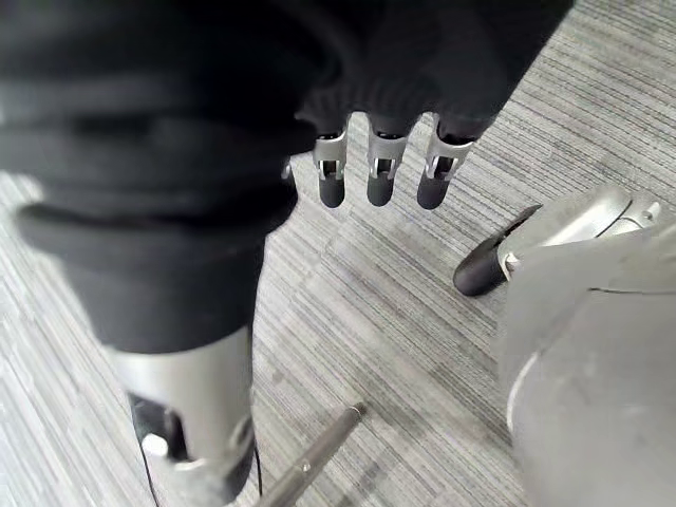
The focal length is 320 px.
viewer distance to the spot at (631, 258) (cm) ... 15.8
more remote of the spot at (311, 399) and the spot at (169, 361) ... spot at (311, 399)
true distance the spot at (631, 258) to the spot at (311, 399) (cm) ... 60.6
the spot at (39, 409) depth from viewpoint (cm) ... 99.9
the spot at (169, 361) → the spot at (470, 75) length (cm) ... 9.2
